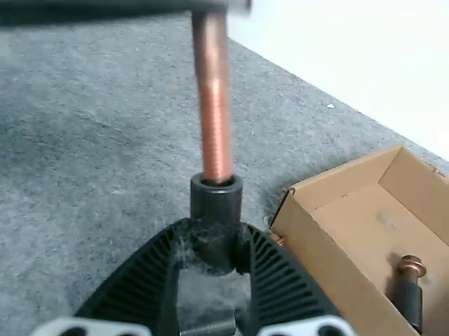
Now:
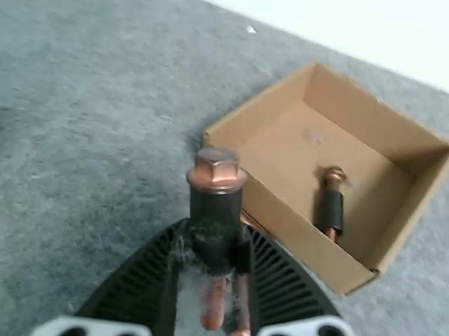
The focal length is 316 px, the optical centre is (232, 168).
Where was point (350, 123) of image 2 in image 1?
[429, 216]
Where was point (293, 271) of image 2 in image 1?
on the gripper
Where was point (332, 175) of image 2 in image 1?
[411, 264]
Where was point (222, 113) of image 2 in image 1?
[297, 174]
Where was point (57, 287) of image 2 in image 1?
hidden
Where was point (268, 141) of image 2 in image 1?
[341, 213]
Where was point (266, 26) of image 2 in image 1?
[345, 106]
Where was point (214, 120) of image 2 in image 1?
[288, 180]
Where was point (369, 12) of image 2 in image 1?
out of view
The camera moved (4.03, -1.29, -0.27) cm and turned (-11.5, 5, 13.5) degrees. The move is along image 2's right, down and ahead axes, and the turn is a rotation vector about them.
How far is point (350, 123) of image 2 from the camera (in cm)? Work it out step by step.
Match in image 1: (429, 216)
Lens distortion: small
Without the rotation = (429, 216) rotated by (11.5, -5, -13.5) degrees = (392, 110)
Shift in x = 392 - 350 = 42 px
Pixels from centre = 392 - 232 = 160 px
Depth = (focal length * move right - pixels from centre * move ahead) / shift = (316 * 4.03 - 160 * (-0.27)) / 42 = (1273.48 - (-43.2)) / 42 = 1316.68 / 42 = 31.3 cm
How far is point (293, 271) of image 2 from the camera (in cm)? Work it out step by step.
Match in image 1: it moves with the camera, so can't triangulate
Depth by eye ~ 9.6 cm
